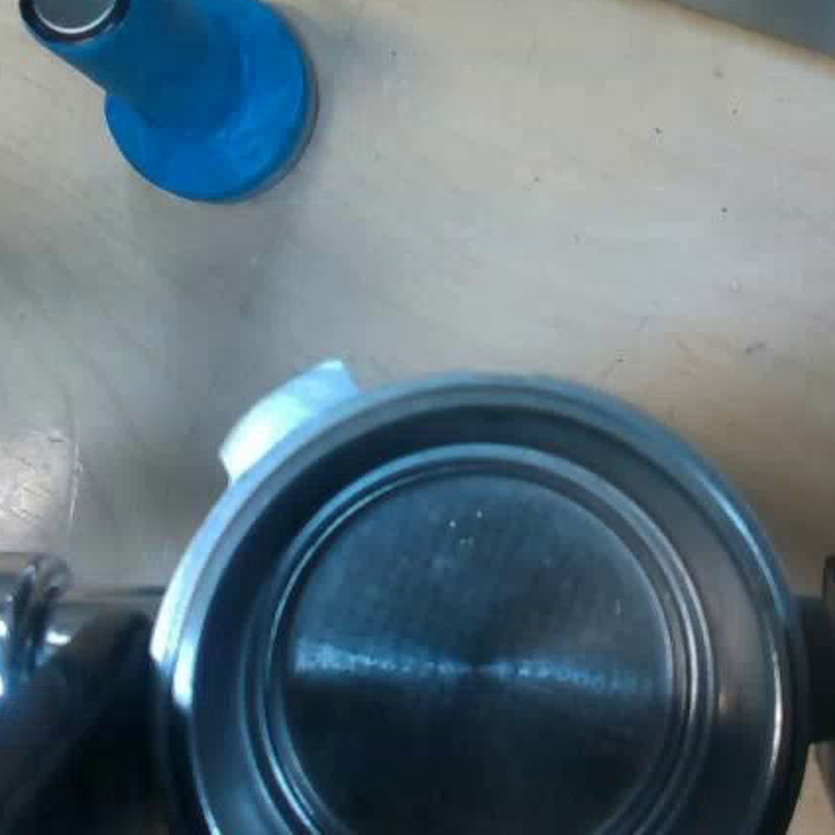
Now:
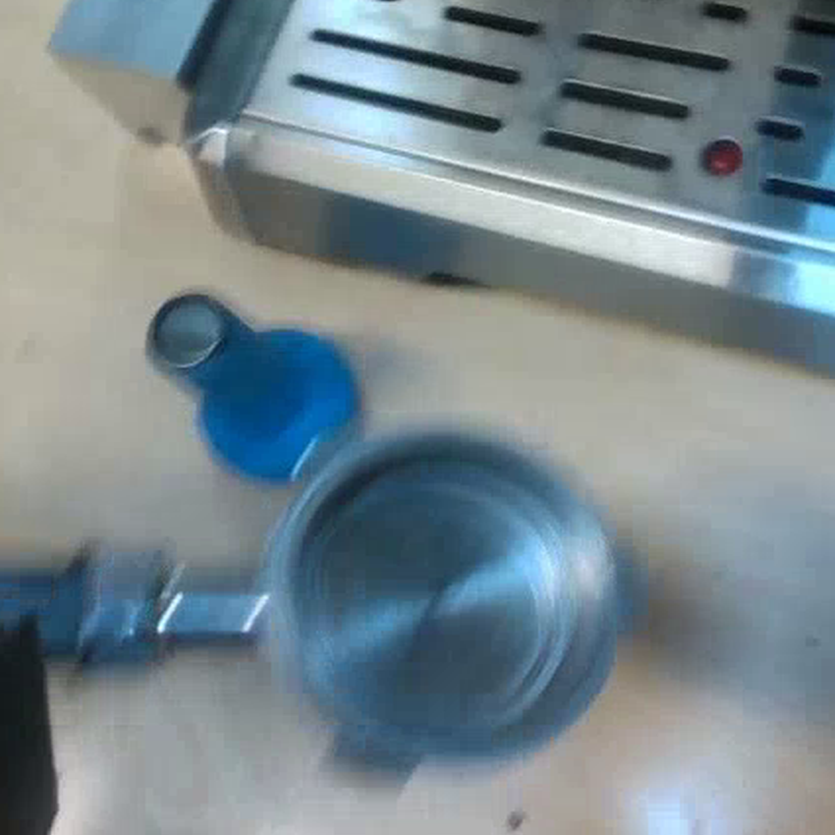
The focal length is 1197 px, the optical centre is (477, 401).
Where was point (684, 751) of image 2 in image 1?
hidden
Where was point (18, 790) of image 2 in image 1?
on the gripper
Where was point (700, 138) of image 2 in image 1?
out of view
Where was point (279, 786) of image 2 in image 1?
hidden
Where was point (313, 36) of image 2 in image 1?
out of view
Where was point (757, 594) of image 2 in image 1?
[816, 369]
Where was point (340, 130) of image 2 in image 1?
out of view
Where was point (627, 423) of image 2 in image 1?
[666, 142]
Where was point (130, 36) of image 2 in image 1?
out of view
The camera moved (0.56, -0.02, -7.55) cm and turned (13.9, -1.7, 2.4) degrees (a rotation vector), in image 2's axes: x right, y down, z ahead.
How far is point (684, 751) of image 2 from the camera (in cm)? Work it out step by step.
Match in image 1: hidden, so can't triangulate
Depth by eye ≈ 32.2 cm
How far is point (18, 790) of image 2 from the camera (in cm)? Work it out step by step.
Match in image 1: it moves with the camera, so can't triangulate
Depth by eye ≈ 9.6 cm
